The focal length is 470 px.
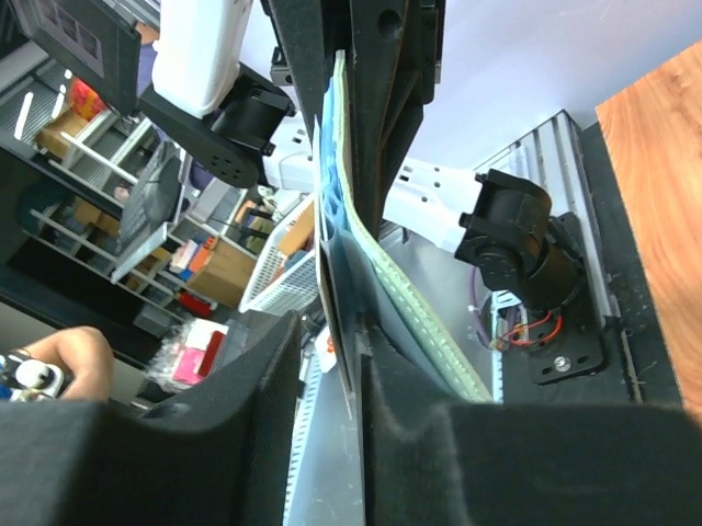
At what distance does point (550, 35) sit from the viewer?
0.593 m

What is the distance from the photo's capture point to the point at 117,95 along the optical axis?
71.5 cm

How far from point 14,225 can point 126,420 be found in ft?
16.619

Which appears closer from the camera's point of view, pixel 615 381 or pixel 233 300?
pixel 615 381

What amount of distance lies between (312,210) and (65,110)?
12.945 ft

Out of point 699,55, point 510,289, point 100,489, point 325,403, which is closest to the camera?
point 100,489

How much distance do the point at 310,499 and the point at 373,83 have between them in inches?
22.89

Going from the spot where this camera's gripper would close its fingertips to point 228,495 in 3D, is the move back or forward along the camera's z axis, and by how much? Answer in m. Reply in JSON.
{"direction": "back", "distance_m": 0.092}

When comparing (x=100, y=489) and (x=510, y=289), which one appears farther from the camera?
(x=510, y=289)

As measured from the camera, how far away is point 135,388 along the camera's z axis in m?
3.715

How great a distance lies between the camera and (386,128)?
18.7 centimetres

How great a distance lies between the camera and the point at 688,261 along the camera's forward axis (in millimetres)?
399

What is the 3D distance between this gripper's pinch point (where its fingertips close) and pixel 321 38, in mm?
97

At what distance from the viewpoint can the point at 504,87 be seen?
2.158ft

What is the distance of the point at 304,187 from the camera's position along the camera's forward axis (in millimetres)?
449

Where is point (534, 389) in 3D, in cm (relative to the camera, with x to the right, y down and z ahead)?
(17.2, 11.8, 44.1)

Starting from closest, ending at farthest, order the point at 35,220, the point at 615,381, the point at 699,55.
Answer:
the point at 615,381 → the point at 699,55 → the point at 35,220

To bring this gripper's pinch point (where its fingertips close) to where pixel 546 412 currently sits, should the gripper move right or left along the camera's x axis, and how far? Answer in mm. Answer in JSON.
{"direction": "right", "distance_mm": 21}

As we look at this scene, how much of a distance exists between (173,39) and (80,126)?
4.283 m

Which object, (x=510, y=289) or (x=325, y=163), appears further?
(x=510, y=289)

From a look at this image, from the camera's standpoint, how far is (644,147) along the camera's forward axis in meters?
0.510

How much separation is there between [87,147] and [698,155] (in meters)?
4.388

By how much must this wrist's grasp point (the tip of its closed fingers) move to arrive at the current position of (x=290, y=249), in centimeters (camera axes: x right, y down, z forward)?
(-12.4, -4.8, 86.5)

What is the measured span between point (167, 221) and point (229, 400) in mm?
518

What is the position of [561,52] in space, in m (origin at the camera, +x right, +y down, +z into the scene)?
(0.271, -0.272, 0.604)

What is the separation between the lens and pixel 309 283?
2.949ft

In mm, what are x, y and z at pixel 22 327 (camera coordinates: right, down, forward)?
(-2471, 482, 3503)
